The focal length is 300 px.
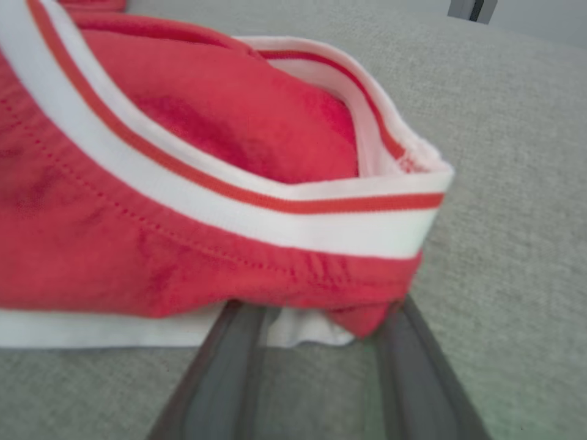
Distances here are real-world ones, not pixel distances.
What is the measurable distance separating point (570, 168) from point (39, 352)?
193 mm

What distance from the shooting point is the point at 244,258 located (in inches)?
2.88

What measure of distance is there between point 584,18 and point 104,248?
581mm

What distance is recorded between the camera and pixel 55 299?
0.076 meters

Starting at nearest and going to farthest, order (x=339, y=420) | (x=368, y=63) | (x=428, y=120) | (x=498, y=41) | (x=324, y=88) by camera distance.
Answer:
(x=339, y=420)
(x=324, y=88)
(x=428, y=120)
(x=368, y=63)
(x=498, y=41)

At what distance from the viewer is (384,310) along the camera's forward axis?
72 millimetres

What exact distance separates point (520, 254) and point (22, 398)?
0.149 metres

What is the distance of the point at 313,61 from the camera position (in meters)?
0.101

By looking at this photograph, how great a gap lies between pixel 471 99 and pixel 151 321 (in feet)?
0.520

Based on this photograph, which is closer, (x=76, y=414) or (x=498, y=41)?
(x=76, y=414)

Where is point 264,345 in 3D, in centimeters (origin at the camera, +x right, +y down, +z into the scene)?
(-0.8, 3.3, 7.9)

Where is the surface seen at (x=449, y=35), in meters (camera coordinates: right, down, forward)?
(0.101, -0.121, 0.180)

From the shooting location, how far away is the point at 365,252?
0.069 m

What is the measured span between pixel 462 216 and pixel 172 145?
91 mm

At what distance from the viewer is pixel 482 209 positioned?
98 mm

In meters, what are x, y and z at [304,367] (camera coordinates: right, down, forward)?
(0.003, 0.039, 0.078)

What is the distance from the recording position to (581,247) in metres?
0.088

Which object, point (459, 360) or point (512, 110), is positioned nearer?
point (459, 360)

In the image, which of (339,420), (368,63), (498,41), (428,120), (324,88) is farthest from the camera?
(498,41)

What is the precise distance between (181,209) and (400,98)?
0.371 ft

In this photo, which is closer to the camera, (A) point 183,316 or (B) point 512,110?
(A) point 183,316

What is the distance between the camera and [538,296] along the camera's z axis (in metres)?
0.081

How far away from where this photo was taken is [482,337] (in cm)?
7.6
